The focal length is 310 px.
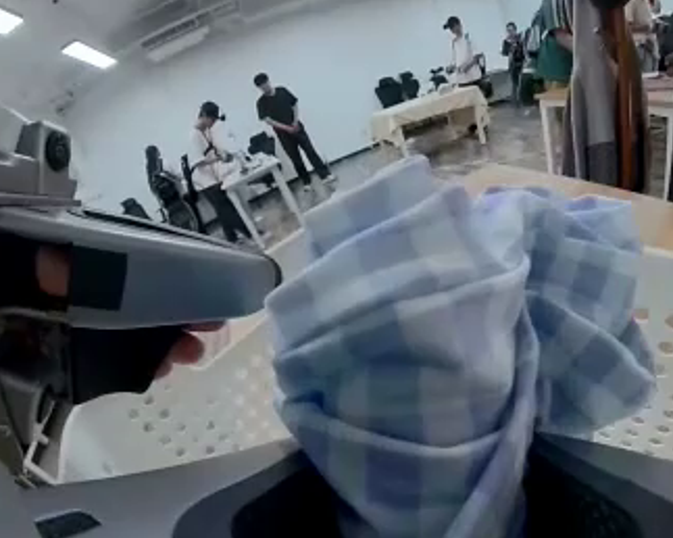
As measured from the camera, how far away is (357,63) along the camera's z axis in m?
4.444

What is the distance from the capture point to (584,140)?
70.4 centimetres

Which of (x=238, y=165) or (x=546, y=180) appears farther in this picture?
(x=238, y=165)

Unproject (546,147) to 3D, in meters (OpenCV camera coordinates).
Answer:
(1.337, -0.840, 1.679)

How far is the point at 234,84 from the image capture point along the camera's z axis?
4.351 metres

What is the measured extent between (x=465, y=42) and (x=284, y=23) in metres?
2.610

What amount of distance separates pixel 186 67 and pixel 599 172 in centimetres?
522.5

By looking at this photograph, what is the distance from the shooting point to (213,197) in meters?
3.152

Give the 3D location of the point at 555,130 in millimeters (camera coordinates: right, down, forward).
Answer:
(1374, -950, 1624)

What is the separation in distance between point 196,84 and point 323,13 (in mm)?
2082

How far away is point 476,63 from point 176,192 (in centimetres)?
390.8

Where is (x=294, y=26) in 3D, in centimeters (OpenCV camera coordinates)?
(-80.7, -350.8, 411.5)

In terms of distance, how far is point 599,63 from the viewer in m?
0.560

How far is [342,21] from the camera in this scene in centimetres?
415.6

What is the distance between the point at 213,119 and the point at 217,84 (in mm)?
2101

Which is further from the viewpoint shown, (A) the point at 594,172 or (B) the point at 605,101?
(A) the point at 594,172

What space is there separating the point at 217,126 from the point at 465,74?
9.883 feet

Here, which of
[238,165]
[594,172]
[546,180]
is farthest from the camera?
[238,165]

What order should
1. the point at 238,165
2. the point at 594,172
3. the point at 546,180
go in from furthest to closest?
the point at 238,165 → the point at 594,172 → the point at 546,180

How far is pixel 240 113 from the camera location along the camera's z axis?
4.527m

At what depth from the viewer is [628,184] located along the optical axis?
0.662 meters

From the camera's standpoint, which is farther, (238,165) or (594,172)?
(238,165)

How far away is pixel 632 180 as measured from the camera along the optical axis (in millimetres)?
650
